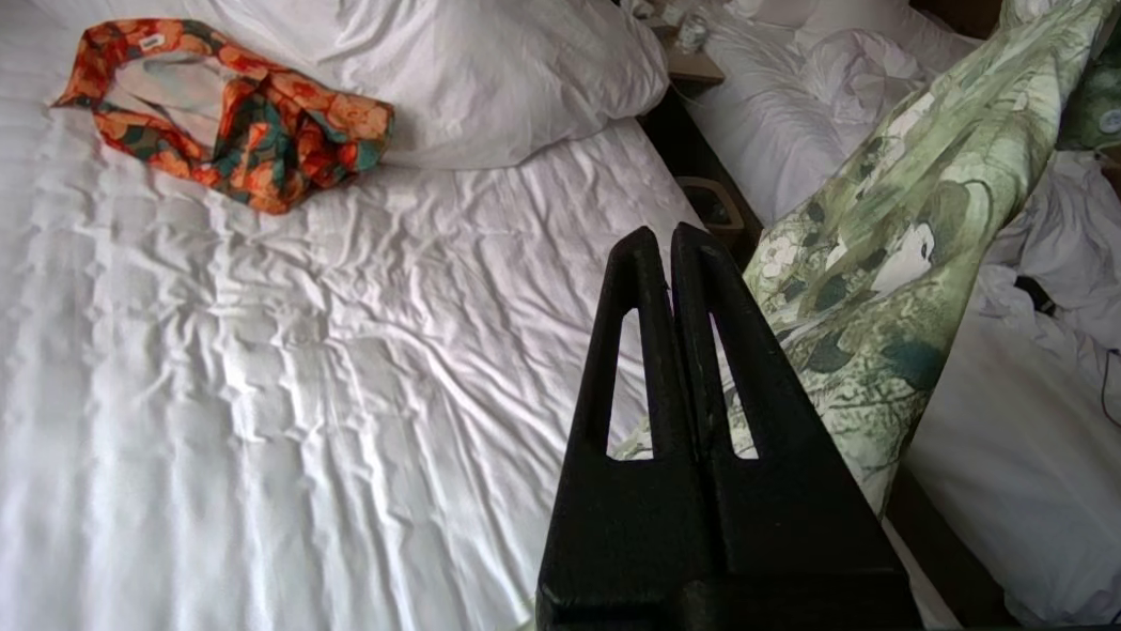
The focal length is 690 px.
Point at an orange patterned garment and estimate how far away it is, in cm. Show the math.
Position in the image: (229, 116)
Edges: (77, 51), (359, 174)
Apparent size = sqrt((359 - 77)^2 + (174 - 51)^2) = 308 px
Actual size ≈ 42.9 cm
Distance from the camera = focal length * actual size / apparent size = 690 * 42.9 / 308 = 96.1 cm
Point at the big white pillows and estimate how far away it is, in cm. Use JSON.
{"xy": [475, 27], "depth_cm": 110.6}
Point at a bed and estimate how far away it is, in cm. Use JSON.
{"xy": [238, 369], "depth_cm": 79.3}
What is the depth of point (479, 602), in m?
0.693
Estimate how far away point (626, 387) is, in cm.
94.1
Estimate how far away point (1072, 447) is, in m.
1.257
